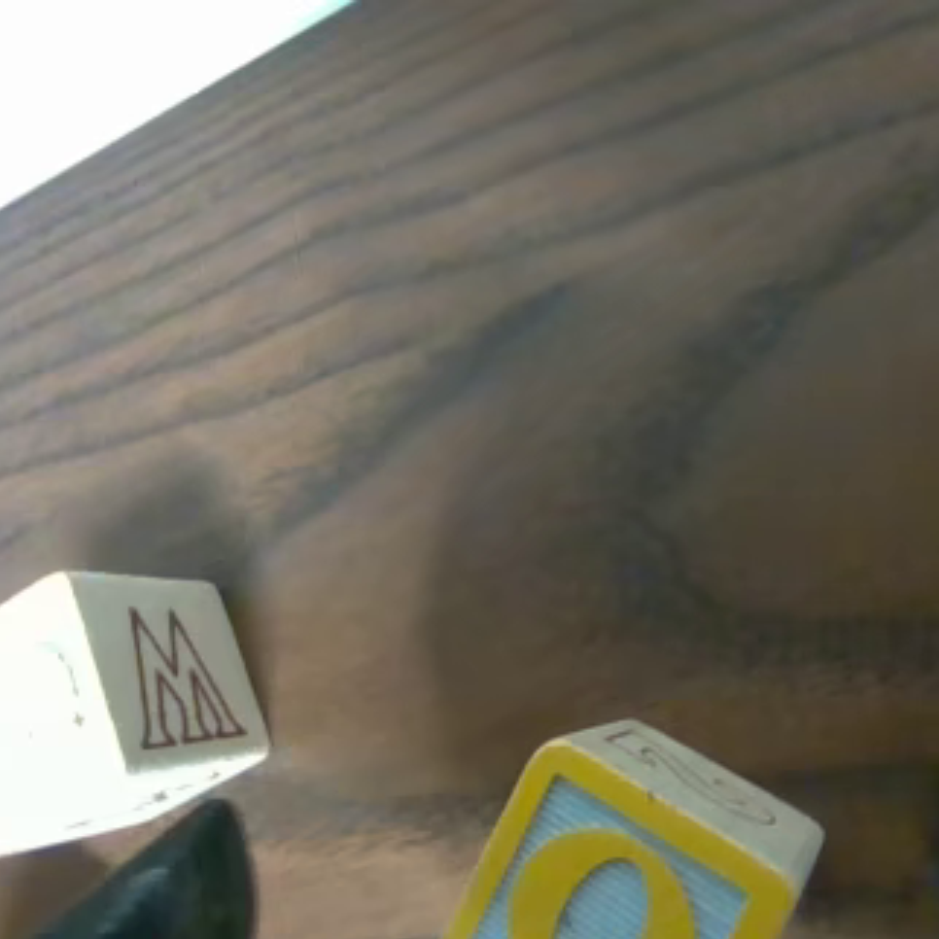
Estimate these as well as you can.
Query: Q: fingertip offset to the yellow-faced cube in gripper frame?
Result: You'd move 8mm right, 2mm up and 2mm back.
